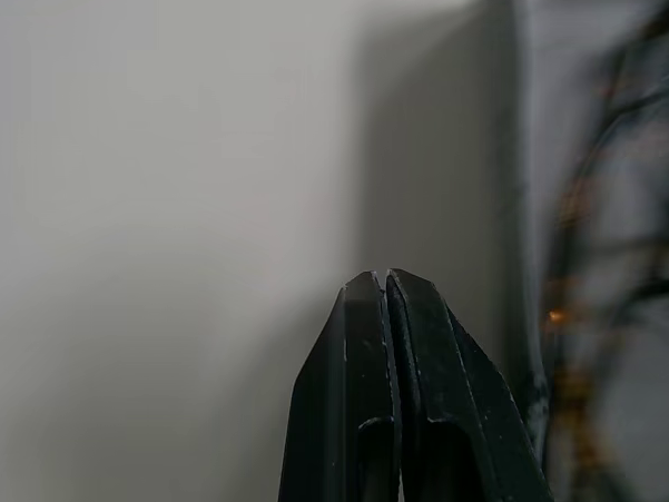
<question>Give me the depth of point (351, 180). Give it in cm. Leave out the unit.</question>
<answer>12.6</answer>
<question>Could you check which is nearer to the camera, point (365, 338) or point (338, 153)?</question>
<answer>point (365, 338)</answer>
<question>What's the range from the camera to point (376, 352)? Give it in cm. Leave out the unit.</question>
<answer>6.7</answer>
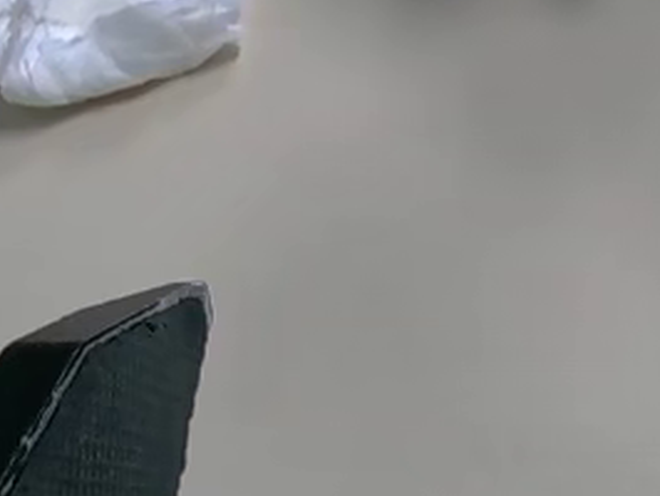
<question>Give me the depth of point (120, 460). Give it in cm. Leave out the unit.</question>
<answer>8.1</answer>
<question>What's the range from the camera to point (45, 53)? Give it in cm. Leave out the unit.</question>
<answer>26.4</answer>
